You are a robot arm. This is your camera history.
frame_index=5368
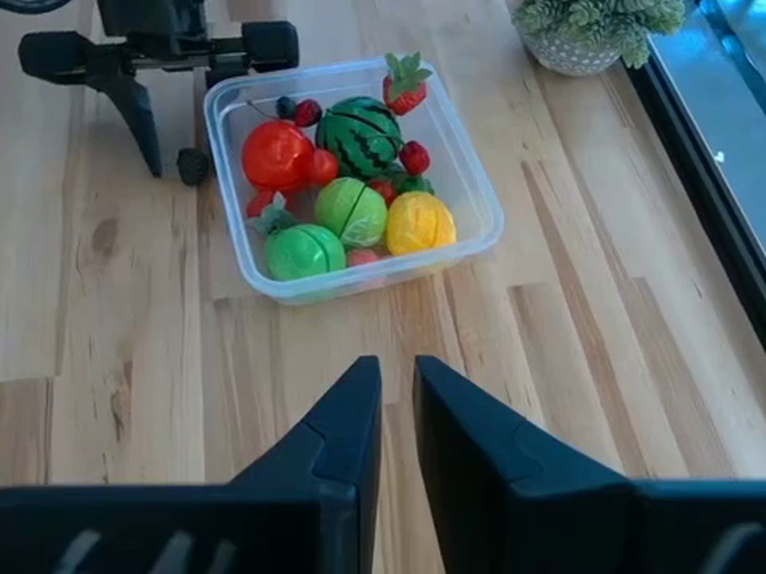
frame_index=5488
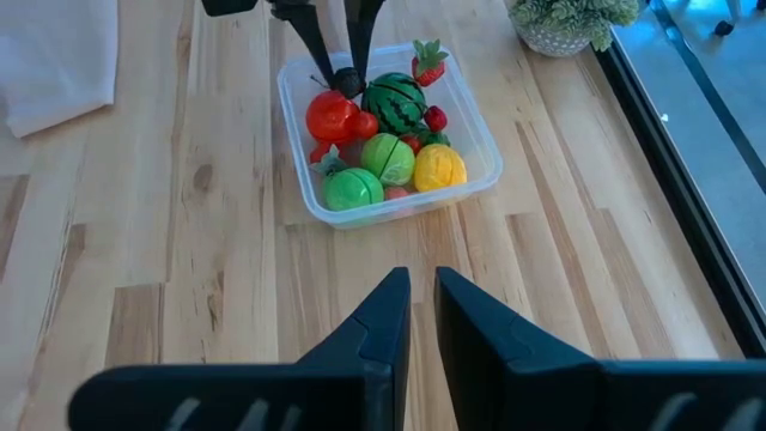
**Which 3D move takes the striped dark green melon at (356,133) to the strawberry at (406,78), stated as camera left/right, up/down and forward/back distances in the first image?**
Right by 37 mm / up by 44 mm / forward by 9 mm

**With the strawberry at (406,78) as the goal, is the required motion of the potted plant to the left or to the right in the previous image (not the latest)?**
Left

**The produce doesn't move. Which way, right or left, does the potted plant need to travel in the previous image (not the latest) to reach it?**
Left

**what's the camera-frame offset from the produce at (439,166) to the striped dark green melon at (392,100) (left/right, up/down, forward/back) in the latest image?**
Left by 46 mm / up by 66 mm / forward by 5 mm

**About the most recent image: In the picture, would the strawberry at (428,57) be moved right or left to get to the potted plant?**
Right

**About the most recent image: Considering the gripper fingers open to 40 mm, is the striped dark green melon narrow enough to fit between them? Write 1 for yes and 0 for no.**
0

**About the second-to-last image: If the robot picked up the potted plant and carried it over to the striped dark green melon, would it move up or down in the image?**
Down

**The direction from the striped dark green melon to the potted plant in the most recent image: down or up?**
Up

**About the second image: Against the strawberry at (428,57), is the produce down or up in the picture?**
Down

